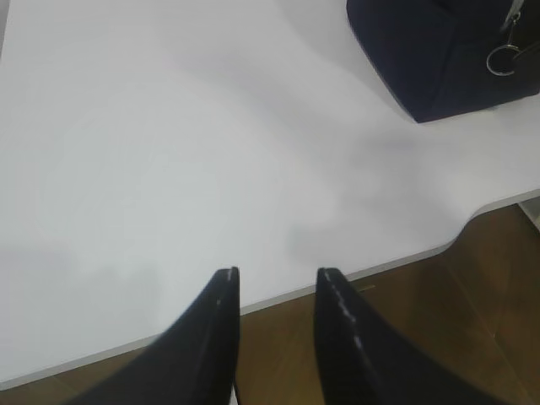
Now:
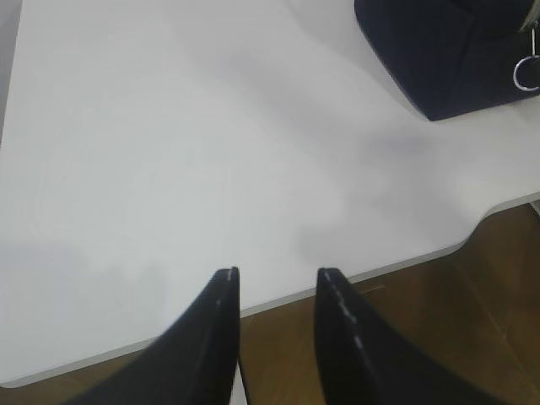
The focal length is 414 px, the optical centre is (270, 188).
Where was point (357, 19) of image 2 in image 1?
[348, 21]
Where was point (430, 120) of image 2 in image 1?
[418, 122]
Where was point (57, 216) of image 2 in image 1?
[50, 218]
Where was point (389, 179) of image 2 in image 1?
[379, 180]
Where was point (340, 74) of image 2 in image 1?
[331, 77]
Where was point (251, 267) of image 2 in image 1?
[248, 267]
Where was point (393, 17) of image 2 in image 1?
[382, 21]
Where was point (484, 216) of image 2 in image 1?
[472, 216]
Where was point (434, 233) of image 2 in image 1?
[423, 233]
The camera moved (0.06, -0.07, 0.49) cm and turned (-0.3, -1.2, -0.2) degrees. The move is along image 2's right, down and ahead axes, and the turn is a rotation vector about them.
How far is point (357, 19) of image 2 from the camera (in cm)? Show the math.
Match in image 1: (348, 21)
Lens distortion: small
Corrected for the turn = (348, 21) rotated by (0.3, 1.2, 0.2) degrees = (358, 18)
Parallax in x = 358 - 357 = 1 px, too small to triangulate
Depth by eye ~ 58.0 cm
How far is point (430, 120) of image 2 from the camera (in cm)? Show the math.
Match in image 1: (418, 122)
Lens distortion: small
Corrected for the turn = (418, 122) rotated by (0.3, 1.2, 0.2) degrees = (428, 120)
Parallax in x = 428 - 430 = -2 px, too small to triangulate
Depth by eye ~ 45.9 cm
